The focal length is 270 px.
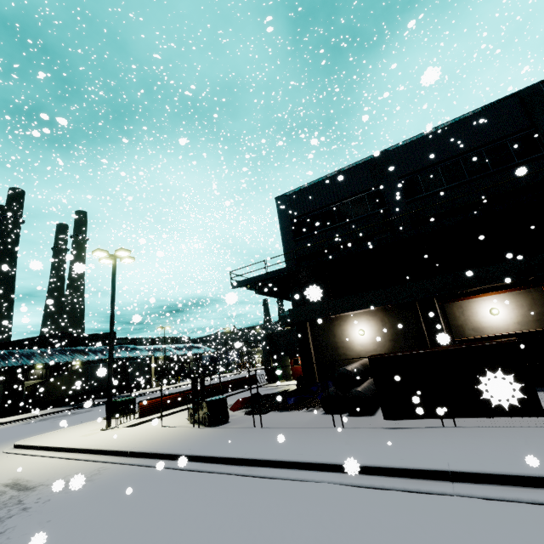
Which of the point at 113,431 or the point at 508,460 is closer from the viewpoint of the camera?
the point at 508,460

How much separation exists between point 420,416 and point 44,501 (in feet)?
34.3

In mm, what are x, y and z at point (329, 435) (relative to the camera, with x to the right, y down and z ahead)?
(1758, 5015, 8336)

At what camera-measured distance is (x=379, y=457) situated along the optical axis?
6250 mm

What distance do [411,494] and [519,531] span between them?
1635 millimetres

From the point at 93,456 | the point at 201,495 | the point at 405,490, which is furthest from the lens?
the point at 93,456

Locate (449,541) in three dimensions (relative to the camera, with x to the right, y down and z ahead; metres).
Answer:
(2.50, 3.80, 3.83)

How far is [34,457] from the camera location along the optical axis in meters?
11.8

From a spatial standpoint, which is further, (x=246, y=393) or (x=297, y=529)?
(x=246, y=393)

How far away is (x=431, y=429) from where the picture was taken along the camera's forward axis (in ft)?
25.0

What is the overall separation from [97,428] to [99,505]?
10731mm

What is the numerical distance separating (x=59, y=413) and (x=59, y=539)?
31.1 metres

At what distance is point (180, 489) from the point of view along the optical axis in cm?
673

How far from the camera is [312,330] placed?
19.1 metres

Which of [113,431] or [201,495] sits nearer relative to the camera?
[201,495]

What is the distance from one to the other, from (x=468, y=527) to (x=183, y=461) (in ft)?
14.7

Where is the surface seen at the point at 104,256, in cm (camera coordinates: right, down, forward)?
(-1070, -101, 1742)

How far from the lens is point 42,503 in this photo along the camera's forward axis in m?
7.01

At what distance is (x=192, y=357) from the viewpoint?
236ft

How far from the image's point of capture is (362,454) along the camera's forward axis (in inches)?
259

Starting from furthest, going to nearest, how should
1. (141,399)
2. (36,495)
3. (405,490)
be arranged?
(141,399)
(36,495)
(405,490)

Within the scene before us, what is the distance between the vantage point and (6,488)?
852cm

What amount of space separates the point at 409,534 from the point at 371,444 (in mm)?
3095
